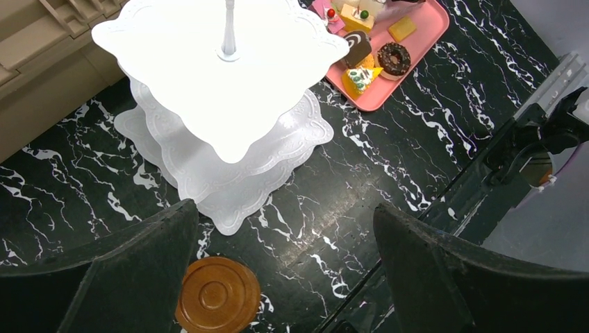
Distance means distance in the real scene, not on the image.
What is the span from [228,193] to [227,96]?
0.811 ft

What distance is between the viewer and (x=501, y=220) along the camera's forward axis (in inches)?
22.95

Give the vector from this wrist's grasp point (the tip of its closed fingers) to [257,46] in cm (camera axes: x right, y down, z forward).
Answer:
(-2.4, -12.0, 10.1)

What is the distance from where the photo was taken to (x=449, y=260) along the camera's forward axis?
80mm

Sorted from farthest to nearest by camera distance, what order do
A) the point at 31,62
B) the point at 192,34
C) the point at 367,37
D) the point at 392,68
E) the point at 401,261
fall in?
the point at 392,68
the point at 367,37
the point at 31,62
the point at 192,34
the point at 401,261

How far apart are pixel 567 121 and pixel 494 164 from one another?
13.2cm

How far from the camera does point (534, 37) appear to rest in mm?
679

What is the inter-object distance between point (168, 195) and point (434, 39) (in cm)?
59.0

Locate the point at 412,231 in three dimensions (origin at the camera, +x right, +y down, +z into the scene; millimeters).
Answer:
(42, 21, 103)

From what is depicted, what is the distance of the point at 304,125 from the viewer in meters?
0.373

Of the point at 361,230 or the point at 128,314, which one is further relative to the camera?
the point at 361,230

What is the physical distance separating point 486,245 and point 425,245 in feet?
1.945

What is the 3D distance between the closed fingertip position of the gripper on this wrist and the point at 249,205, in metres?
0.321

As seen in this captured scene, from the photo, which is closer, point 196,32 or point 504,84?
point 196,32

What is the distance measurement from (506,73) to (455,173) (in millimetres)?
272

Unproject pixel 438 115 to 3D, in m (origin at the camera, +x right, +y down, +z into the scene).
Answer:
(0.295, -0.106, 0.589)

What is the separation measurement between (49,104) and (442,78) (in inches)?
26.24

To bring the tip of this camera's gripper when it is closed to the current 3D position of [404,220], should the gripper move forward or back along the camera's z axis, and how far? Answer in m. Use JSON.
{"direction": "back", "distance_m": 0.037}

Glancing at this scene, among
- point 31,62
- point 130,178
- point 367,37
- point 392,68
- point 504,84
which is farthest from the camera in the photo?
point 504,84

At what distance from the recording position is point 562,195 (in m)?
0.626

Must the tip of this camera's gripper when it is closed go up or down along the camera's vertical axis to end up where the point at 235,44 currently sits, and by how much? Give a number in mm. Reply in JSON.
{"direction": "up", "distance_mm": 118}

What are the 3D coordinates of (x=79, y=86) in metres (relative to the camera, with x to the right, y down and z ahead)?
(-0.284, -0.113, 0.402)

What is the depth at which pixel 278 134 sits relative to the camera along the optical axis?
1.210 feet

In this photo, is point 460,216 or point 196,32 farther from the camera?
point 460,216

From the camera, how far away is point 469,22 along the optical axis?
64.3 cm

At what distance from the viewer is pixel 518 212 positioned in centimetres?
59.5

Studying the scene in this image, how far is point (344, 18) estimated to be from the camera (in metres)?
0.537
